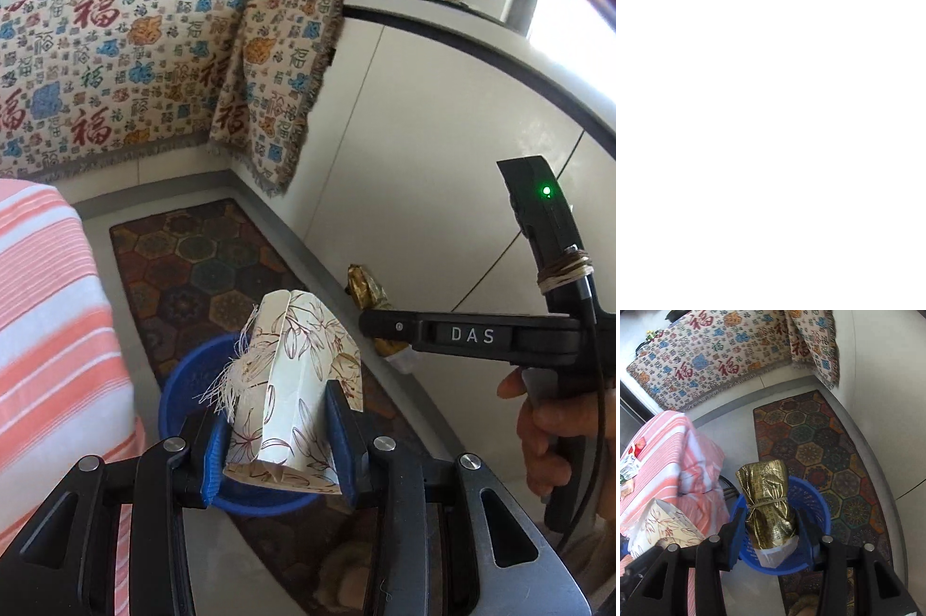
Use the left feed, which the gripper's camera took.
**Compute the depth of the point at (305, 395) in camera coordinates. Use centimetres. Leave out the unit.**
11.1

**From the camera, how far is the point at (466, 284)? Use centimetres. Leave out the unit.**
45.7

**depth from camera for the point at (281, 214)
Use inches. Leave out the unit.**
31.9

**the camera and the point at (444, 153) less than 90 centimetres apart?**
yes

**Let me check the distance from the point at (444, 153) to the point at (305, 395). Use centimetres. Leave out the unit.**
47.8

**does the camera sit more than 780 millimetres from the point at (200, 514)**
no

